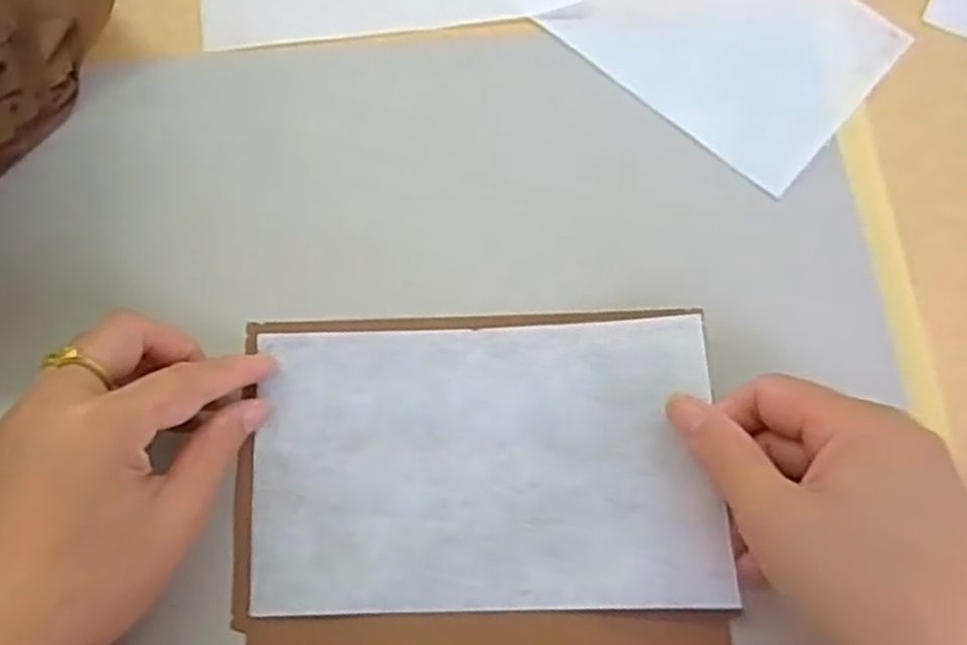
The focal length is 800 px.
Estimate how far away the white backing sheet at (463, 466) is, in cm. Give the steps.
Opposite edges: (249, 518), (725, 508)
True size ≈ 18.7 cm
Apparent size = √((725 - 249)² + (518 - 508)²) = 476 px
Distance = focal length × true size / apparent size = 800 × 18.7 / 476 = 31.4 cm
